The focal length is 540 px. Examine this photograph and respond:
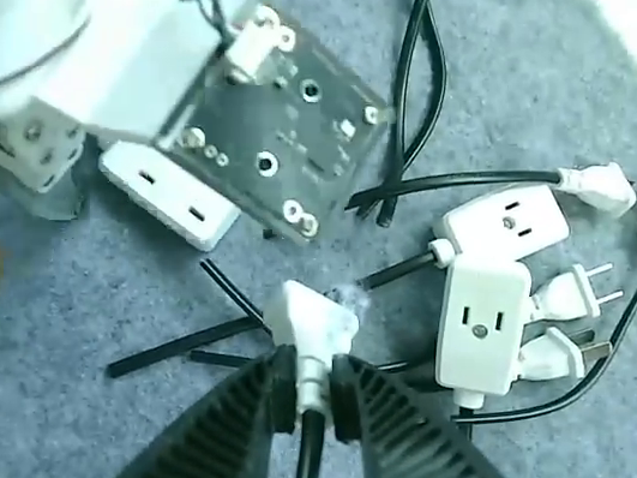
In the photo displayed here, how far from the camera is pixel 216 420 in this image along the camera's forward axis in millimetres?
99

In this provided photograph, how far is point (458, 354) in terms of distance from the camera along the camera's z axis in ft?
0.656

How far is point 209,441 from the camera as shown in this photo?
0.094 m

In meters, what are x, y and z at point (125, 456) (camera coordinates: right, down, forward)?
(-0.071, 0.080, 0.201)

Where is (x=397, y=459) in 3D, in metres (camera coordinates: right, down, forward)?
(0.013, 0.037, 0.089)

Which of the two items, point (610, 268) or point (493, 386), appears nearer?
point (493, 386)

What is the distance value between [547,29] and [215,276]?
0.202 meters

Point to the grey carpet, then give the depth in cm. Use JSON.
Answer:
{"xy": [28, 404], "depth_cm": 20.0}

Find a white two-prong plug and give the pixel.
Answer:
(313,321)

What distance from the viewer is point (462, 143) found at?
247 millimetres

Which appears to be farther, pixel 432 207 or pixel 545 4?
pixel 545 4

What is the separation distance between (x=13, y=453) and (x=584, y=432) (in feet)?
0.733

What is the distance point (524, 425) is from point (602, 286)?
0.074 meters

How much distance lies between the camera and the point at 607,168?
0.779 feet

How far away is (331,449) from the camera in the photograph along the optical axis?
0.210m

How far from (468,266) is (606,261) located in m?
0.090

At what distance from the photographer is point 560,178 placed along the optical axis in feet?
0.735

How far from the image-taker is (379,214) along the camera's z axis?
0.751 ft

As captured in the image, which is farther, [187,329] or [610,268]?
[610,268]
